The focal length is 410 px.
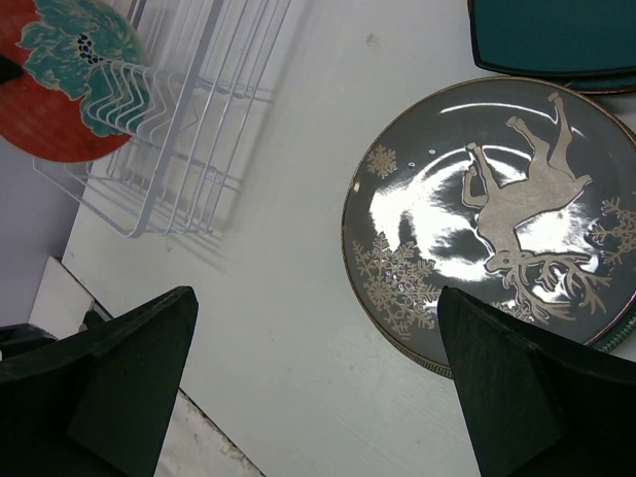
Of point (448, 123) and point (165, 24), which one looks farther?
point (165, 24)

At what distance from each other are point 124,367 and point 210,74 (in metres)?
0.516

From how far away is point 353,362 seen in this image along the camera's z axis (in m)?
0.359

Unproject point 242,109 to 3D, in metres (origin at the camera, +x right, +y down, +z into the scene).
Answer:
(-0.092, -0.157, 0.493)

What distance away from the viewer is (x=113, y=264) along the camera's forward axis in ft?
1.997

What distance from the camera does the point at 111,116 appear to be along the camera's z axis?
544mm

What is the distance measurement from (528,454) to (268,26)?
0.509 meters

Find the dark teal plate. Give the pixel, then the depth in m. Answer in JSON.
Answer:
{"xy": [555, 29], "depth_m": 0.274}

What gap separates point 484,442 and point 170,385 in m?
0.092

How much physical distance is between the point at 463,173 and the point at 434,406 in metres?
0.181

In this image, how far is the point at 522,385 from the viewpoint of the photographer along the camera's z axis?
0.284 feet

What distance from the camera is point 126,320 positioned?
0.106 meters

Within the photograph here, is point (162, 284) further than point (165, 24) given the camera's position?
No

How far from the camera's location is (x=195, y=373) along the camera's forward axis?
0.472m

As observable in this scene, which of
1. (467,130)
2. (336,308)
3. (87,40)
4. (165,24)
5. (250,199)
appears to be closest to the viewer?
(467,130)

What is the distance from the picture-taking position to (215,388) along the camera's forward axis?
0.450m

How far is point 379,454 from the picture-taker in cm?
33.2

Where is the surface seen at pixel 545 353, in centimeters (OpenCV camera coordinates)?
(4.7, 2.4, 8.3)
